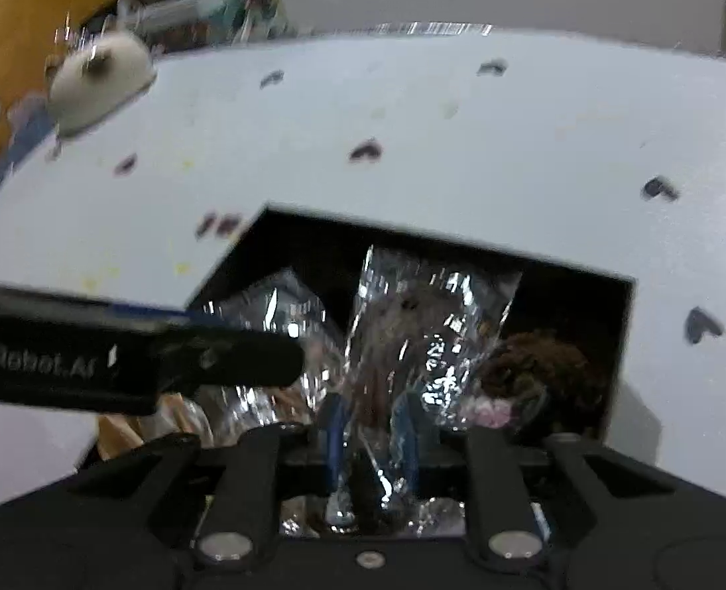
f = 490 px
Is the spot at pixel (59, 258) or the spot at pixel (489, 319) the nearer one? The spot at pixel (489, 319).
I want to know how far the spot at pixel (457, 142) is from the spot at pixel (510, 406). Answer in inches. 10.5 in.
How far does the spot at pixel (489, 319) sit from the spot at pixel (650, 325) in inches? 4.6 in.
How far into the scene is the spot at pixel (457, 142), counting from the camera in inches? 15.1 in.
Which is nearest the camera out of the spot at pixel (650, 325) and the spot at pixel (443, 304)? The spot at pixel (443, 304).
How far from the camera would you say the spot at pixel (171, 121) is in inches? 21.7 in.
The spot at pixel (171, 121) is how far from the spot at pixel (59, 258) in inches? 8.8 in.
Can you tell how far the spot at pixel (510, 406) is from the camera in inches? 6.9 in.
